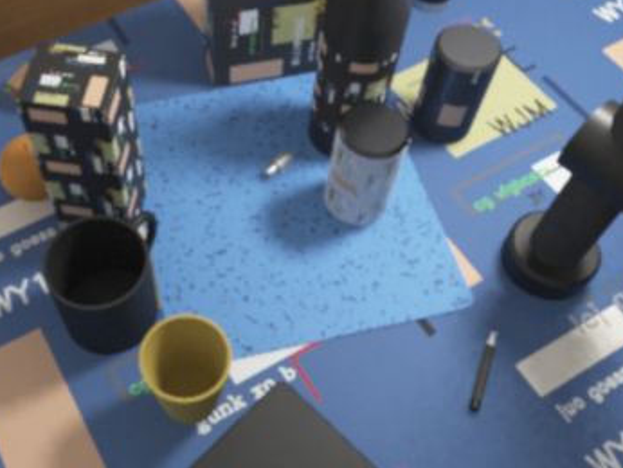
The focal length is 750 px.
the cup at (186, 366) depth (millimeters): 673
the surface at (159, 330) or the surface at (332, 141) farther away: surface at (332, 141)
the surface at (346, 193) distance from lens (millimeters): 734
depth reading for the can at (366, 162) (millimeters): 685
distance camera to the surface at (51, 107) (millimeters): 568
